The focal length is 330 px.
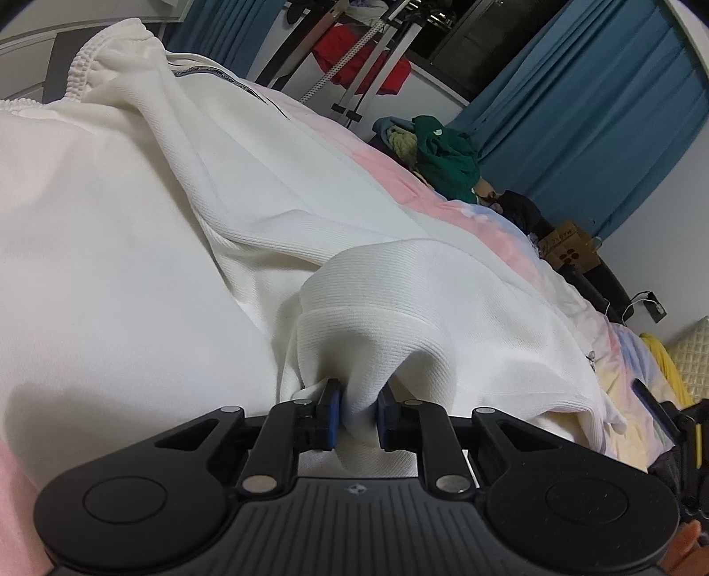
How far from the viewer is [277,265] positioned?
162 millimetres

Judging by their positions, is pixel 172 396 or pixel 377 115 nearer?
pixel 172 396

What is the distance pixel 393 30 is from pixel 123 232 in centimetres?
124.0

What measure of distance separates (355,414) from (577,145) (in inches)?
80.65

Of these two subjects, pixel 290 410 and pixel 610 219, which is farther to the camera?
pixel 610 219

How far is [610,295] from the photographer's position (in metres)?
1.496

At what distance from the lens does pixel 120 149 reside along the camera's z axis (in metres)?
0.144

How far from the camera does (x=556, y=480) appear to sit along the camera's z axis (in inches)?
2.13

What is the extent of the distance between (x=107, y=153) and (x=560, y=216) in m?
2.221

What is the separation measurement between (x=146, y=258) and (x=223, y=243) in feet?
0.134

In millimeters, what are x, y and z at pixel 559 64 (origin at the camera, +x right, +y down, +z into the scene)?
(1053, -1287, 1093)

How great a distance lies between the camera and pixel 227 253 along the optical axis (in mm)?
153

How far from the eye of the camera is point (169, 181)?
0.155 meters

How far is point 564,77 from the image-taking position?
3.711ft

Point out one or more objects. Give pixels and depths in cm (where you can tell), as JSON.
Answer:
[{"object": "cardboard box", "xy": [572, 253], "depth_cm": 161.3}, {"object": "red garment", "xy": [358, 60]}, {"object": "white ribbed garment", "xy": [133, 248], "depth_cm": 13.0}]

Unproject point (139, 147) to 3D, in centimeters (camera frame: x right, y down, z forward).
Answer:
(-13.4, -10.1, 15.0)

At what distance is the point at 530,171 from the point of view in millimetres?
1588

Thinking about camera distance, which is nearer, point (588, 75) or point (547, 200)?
point (588, 75)
